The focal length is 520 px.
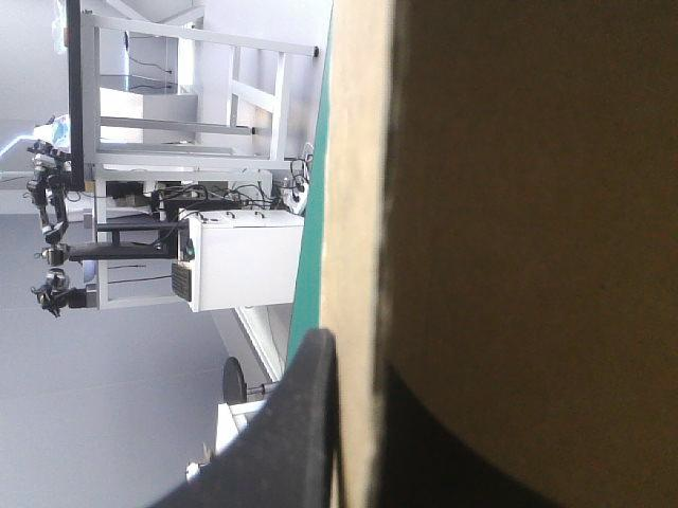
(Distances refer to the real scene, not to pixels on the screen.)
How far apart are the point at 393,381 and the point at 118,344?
349.4 cm

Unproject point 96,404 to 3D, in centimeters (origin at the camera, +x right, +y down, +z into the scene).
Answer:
(-127.6, 95.1, 283.7)

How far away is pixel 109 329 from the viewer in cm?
332.5

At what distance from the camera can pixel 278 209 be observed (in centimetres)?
278.9

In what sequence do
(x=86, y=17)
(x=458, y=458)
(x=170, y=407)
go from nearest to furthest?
(x=458, y=458), (x=86, y=17), (x=170, y=407)

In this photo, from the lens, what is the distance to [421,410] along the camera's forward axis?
0.268 feet

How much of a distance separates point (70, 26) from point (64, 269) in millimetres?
1222

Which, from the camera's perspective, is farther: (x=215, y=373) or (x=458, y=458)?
(x=215, y=373)

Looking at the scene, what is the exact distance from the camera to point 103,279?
265.1cm

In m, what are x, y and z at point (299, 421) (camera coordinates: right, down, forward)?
(-0.005, 0.029, 0.079)

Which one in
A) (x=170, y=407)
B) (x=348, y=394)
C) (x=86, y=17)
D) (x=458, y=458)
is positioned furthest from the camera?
(x=170, y=407)

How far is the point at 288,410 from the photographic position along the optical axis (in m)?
0.083

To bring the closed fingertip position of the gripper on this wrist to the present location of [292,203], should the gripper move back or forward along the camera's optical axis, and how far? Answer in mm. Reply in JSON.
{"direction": "forward", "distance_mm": 2556}

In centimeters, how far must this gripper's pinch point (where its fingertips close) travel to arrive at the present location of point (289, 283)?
251.9

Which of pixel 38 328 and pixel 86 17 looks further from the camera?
pixel 38 328

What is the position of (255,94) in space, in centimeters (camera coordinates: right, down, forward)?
(-42.7, -71.9, 282.6)

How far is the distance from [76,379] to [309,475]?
331.0 centimetres

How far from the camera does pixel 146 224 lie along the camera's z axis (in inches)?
103.81

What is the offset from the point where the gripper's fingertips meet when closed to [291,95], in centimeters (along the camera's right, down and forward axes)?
(-21.4, -68.3, 245.7)

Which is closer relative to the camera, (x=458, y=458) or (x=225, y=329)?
(x=458, y=458)

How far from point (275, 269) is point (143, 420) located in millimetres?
1144

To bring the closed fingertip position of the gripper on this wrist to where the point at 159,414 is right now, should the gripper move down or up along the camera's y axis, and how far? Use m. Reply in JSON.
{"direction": "down", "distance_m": 0.993}

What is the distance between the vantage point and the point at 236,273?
2.485 metres

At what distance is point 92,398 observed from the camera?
2.866 m

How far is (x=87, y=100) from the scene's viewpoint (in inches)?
87.82

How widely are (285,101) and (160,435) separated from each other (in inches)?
73.20

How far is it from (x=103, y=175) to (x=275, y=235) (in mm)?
870
